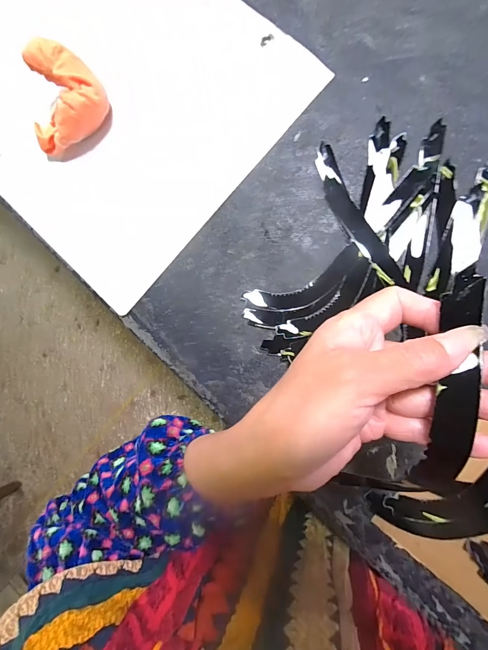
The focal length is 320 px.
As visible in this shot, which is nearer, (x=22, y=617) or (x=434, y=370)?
(x=434, y=370)

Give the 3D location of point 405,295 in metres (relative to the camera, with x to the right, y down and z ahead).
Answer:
(0.086, -0.016, 0.168)

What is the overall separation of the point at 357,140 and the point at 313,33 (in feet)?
0.38

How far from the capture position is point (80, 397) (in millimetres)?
1234

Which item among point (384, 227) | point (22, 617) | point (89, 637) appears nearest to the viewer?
point (89, 637)

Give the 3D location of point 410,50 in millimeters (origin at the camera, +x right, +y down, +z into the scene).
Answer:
(156, -257, 296)

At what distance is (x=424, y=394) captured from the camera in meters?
0.15

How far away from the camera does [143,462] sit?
186mm

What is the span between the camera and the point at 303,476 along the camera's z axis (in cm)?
15.4

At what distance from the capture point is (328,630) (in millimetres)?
217

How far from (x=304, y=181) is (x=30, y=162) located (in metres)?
0.33

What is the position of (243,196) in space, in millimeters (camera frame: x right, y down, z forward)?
(0, -128, 316)

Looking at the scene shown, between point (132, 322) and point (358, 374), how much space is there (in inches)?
10.39

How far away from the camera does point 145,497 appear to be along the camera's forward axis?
0.18 meters

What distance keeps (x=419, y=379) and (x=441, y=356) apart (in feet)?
0.05

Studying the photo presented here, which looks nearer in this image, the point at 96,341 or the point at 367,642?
the point at 367,642

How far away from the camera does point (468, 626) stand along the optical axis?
288 mm

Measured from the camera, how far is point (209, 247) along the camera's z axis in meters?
0.32

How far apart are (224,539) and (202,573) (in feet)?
0.16

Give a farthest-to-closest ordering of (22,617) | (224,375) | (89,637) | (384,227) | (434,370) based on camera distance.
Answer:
(224,375), (384,227), (22,617), (89,637), (434,370)

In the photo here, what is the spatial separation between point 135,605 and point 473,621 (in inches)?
11.84

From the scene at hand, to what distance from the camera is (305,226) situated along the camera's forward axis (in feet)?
1.01

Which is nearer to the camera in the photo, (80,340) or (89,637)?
(89,637)
